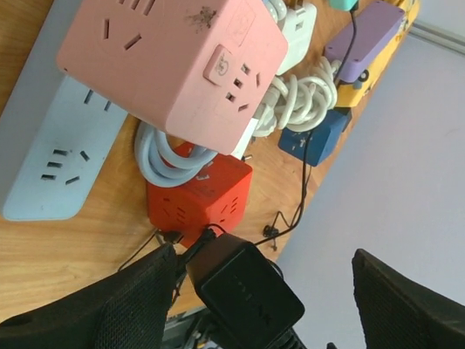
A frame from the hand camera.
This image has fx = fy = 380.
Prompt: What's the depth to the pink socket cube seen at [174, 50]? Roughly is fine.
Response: Approximately 13 centimeters.

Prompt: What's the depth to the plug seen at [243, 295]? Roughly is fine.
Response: Approximately 14 centimeters.

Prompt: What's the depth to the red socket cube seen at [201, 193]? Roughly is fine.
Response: Approximately 27 centimeters.

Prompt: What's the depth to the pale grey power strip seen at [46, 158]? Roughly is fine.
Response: Approximately 17 centimeters.

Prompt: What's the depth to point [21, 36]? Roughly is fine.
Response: Approximately 16 centimeters.

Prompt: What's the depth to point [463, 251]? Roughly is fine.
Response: Approximately 80 centimeters.

